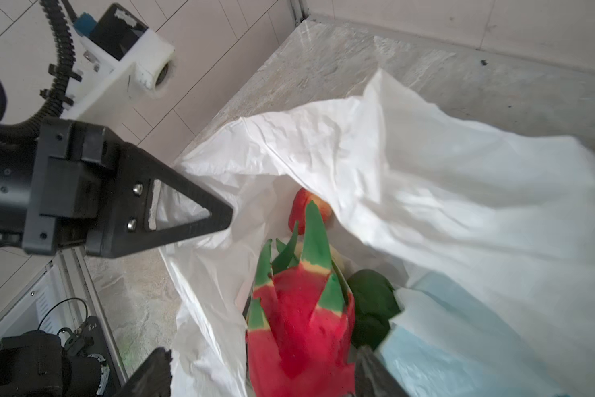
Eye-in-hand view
Need depth of the dragon fruit at <302, 307> from the camera. Use centimetres. Reply in plain English. About 21.3 cm.
How big is the sideways gap from the hand to the dragon fruit at <302, 307>, and which way in centimetres? Reply in plain English. Estimate: 3.2 cm right.
